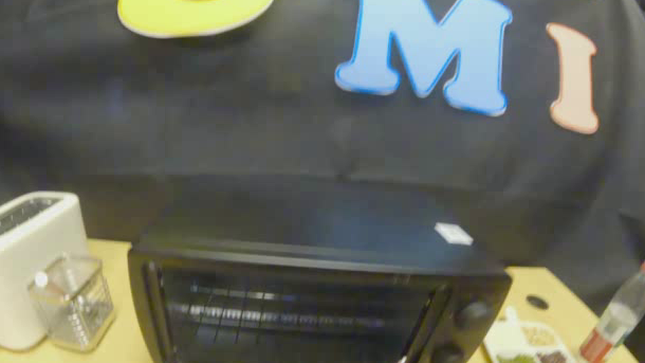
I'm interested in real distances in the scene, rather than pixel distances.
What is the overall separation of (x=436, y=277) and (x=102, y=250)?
60.1cm

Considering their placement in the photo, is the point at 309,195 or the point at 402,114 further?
the point at 402,114

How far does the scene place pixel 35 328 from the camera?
0.28 metres

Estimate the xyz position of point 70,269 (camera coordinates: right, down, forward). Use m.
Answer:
(-0.339, 0.120, 0.348)

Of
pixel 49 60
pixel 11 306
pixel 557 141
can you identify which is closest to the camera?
pixel 11 306

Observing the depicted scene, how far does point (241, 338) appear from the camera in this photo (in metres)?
0.34

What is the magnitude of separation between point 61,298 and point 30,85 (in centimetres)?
51.4

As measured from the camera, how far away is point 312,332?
0.37m

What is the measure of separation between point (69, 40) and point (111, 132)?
245 mm

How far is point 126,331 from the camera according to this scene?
0.35 m

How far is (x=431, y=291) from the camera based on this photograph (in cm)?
27.5

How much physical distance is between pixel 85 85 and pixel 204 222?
0.45 metres

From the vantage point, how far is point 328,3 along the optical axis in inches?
20.40

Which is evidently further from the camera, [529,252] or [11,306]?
[529,252]

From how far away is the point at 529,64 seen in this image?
1.869 feet

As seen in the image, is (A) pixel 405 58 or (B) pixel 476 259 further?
(A) pixel 405 58

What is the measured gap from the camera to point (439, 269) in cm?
25.9

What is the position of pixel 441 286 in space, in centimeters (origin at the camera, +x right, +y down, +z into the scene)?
(10.3, 9.5, 26.0)

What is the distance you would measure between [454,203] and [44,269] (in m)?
0.69

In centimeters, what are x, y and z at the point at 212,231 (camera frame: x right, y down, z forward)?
(-9.7, 4.8, 28.3)

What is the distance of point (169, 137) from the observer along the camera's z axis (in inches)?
21.18

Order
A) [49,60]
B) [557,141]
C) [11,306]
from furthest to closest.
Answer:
[557,141], [49,60], [11,306]

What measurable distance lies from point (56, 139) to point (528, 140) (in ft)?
3.03
